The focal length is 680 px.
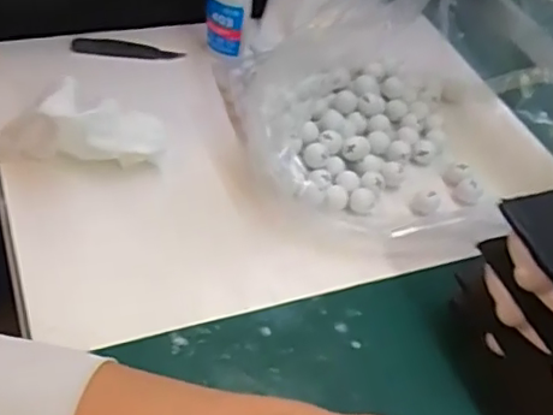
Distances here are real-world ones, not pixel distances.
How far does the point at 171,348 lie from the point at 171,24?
307 mm

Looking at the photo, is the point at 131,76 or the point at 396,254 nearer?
the point at 396,254

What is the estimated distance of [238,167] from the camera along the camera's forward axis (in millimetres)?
443

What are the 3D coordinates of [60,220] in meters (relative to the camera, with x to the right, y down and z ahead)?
(-0.143, 0.009, 0.443)

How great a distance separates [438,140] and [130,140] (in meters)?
0.222

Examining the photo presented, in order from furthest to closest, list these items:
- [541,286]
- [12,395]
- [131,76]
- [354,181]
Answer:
[131,76] → [354,181] → [541,286] → [12,395]

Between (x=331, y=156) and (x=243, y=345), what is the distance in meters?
0.150

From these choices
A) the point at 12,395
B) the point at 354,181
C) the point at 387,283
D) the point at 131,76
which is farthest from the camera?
the point at 131,76

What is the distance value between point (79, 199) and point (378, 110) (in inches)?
8.74

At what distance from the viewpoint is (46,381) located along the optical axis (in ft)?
0.928

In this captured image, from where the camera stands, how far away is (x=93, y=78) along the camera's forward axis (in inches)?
19.92

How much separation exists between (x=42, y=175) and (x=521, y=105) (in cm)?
37.0

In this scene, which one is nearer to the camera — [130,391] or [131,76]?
[130,391]

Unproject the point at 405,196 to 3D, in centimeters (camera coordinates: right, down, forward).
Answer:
(8.7, -0.7, 47.0)

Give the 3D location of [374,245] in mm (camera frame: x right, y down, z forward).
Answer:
(60, 24, 425)

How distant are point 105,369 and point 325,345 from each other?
0.133 metres

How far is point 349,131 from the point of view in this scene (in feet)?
1.544

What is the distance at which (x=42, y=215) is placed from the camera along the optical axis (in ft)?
1.452

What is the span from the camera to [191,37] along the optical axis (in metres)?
0.569

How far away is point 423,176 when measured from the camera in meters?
0.490

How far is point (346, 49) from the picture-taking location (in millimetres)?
496

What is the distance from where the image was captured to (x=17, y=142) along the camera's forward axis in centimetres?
42.3

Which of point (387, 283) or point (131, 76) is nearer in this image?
point (387, 283)
